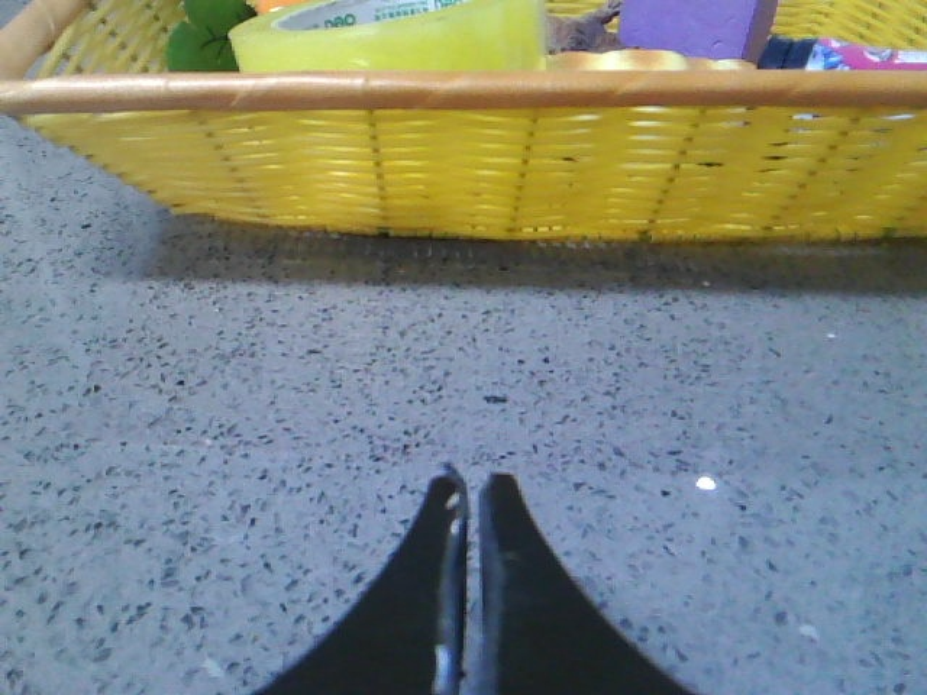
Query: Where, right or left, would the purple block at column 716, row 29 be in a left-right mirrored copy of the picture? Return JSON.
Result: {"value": "left"}
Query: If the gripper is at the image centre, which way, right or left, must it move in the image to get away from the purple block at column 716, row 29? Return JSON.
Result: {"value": "left"}
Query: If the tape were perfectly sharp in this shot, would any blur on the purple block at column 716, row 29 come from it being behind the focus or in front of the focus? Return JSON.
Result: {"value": "behind the focus"}
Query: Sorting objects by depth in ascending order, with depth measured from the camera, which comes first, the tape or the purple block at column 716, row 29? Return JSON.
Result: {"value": "the tape"}
